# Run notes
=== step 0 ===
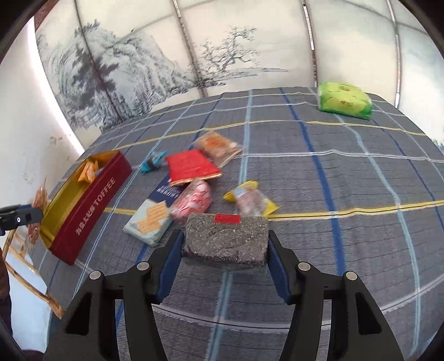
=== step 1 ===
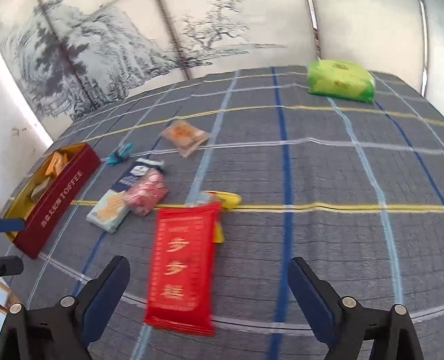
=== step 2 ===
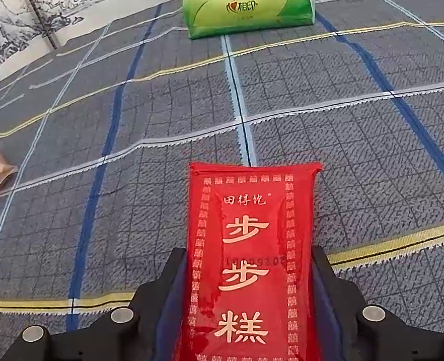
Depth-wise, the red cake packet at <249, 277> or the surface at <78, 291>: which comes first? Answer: The red cake packet at <249, 277> is closer to the camera.
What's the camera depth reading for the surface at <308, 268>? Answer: Maybe 10.5 cm.
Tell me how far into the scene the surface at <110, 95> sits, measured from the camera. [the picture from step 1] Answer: 80.5 cm or so.
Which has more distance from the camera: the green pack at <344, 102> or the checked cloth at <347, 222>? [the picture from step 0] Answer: The green pack is further away.
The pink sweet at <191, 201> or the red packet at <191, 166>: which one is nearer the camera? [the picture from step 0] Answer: That would be the pink sweet.
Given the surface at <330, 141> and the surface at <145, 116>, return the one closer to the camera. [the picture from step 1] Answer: The closer one is the surface at <330, 141>.
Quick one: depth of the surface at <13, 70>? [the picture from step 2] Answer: It's roughly 65.9 cm from the lens.
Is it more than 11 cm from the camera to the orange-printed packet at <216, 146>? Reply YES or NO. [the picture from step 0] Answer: YES
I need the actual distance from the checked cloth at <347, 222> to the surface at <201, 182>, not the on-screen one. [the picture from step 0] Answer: Close to 16.6 cm.
